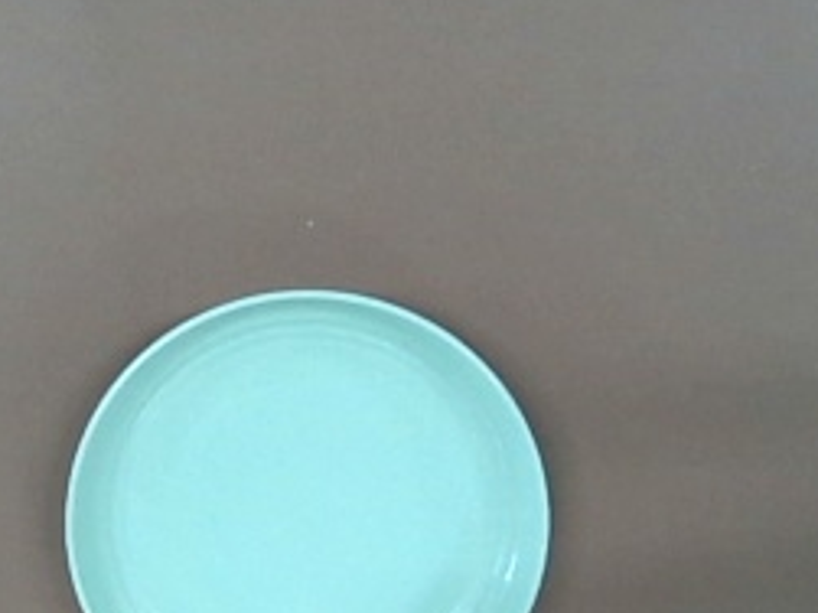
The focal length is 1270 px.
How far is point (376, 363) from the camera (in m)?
0.520
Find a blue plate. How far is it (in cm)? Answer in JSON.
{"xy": [304, 484], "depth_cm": 53.4}
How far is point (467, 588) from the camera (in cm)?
54.3
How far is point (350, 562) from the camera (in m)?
0.542
